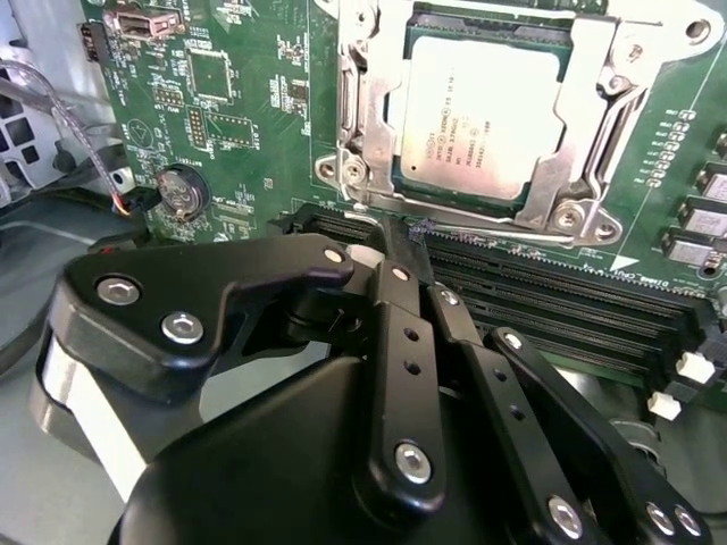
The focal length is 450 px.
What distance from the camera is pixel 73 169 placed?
235mm

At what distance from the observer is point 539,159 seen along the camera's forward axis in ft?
0.42

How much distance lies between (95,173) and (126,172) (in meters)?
0.02

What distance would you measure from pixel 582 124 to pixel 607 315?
6.9 cm

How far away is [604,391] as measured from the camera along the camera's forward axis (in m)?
0.17

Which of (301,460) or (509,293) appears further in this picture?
(509,293)

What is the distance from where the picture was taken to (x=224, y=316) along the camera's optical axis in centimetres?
7.9

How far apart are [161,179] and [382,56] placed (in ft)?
0.36

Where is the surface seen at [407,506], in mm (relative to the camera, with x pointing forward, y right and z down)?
(58, 6, 31)

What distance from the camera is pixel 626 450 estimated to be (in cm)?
9.1

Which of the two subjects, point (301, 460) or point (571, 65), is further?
point (571, 65)

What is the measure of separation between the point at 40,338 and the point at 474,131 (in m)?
0.18

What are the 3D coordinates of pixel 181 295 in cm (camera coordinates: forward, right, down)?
(7.8, -3.2, 0.5)

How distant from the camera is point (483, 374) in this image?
0.09 meters

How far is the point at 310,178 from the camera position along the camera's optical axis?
0.547 ft

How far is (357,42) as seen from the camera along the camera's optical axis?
0.417 ft
